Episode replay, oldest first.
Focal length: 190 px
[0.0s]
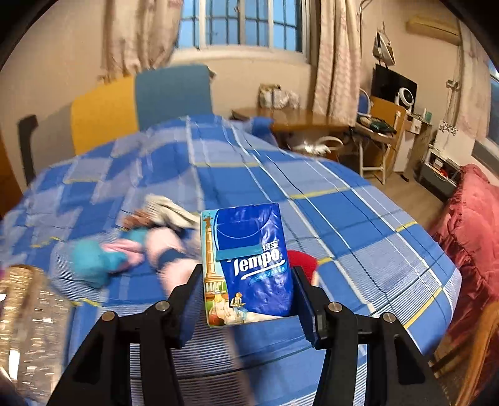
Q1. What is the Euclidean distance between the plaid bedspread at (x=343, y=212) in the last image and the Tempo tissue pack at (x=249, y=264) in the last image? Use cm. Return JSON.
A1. {"result_cm": 31.4}

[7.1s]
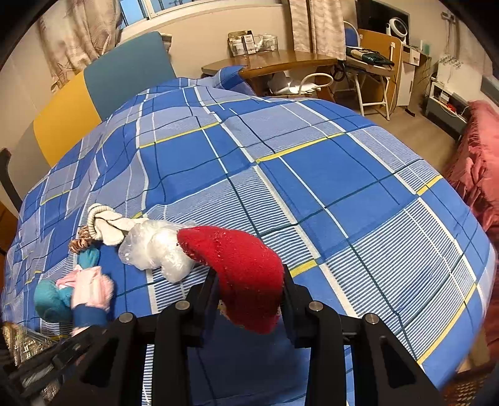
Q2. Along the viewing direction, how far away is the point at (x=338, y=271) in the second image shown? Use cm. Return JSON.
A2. {"result_cm": 16.1}

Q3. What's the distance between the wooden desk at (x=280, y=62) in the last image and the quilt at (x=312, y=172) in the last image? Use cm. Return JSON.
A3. {"result_cm": 66.0}

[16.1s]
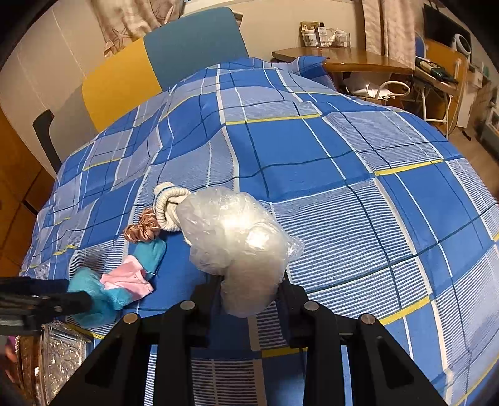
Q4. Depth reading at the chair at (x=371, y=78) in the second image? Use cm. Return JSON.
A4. {"result_cm": 103.1}

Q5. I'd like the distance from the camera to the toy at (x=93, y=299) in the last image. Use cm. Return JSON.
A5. {"result_cm": 13.6}

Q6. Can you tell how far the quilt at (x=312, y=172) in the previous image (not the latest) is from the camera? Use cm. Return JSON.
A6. {"result_cm": 23.7}

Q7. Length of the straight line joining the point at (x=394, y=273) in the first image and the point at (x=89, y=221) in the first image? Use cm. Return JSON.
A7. {"result_cm": 61.2}

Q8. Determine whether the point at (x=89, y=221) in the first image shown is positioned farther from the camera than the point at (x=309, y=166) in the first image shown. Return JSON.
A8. {"result": false}

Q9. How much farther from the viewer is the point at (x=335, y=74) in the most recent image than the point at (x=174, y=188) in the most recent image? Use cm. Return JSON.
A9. {"result_cm": 26.2}

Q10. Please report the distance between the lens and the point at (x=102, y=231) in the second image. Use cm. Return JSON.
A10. {"result_cm": 19.9}

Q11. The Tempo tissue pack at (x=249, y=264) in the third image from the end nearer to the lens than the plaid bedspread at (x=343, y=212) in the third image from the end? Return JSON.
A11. {"result": true}

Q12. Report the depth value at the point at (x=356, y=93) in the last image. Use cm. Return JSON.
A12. {"result_cm": 56.3}

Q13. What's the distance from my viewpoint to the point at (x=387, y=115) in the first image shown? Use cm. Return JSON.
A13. {"result_cm": 127.2}

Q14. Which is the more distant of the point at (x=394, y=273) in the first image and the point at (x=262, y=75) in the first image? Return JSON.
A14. {"result": "point at (x=262, y=75) in the first image"}

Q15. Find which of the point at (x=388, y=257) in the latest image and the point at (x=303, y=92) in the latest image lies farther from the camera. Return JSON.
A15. {"result": "point at (x=303, y=92) in the latest image"}

